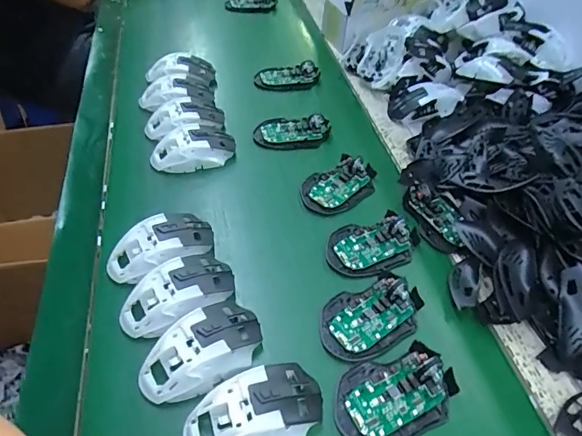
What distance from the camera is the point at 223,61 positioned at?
1.02 metres

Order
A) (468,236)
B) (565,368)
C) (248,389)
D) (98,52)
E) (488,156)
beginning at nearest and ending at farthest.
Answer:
1. (248,389)
2. (565,368)
3. (468,236)
4. (488,156)
5. (98,52)

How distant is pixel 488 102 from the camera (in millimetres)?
661

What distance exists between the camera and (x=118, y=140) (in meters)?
0.65

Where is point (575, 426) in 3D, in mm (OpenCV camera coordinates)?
(251, 184, 384)

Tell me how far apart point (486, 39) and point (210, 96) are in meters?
0.46

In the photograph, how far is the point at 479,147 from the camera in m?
0.58

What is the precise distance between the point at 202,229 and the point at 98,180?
189mm

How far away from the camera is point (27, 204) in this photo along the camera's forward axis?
1435 mm

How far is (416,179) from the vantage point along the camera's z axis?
1.896ft

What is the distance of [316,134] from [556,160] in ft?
1.04

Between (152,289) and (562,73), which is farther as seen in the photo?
(562,73)

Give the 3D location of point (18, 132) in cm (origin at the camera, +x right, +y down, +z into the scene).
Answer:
(-76.3, -24.1, 121.4)

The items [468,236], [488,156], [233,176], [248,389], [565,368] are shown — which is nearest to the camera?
[248,389]

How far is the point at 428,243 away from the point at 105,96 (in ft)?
1.77

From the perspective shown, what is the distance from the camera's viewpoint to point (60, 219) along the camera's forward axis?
510mm

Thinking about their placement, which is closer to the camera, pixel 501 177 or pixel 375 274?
pixel 375 274

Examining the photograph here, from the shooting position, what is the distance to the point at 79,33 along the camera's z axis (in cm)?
117.8

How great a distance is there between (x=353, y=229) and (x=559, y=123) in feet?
0.99

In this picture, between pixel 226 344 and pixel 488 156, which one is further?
pixel 488 156

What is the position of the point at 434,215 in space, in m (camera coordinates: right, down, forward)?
(0.181, -0.004, 0.548)

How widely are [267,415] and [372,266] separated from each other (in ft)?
0.69

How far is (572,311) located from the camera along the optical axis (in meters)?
0.43
